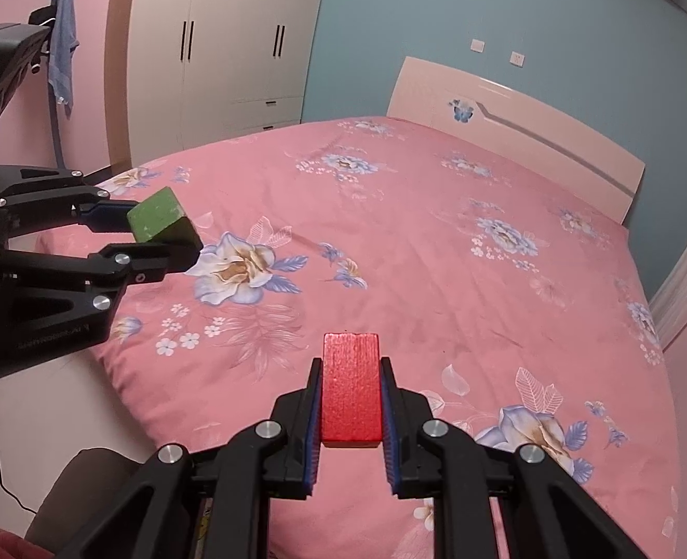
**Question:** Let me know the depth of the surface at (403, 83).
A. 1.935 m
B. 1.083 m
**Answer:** A.

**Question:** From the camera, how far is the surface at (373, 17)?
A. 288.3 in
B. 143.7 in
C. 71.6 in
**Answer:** C.

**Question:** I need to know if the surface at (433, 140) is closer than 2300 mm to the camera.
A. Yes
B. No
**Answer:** A.

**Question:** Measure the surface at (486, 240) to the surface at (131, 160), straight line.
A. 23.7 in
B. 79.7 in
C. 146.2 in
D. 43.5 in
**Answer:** B.

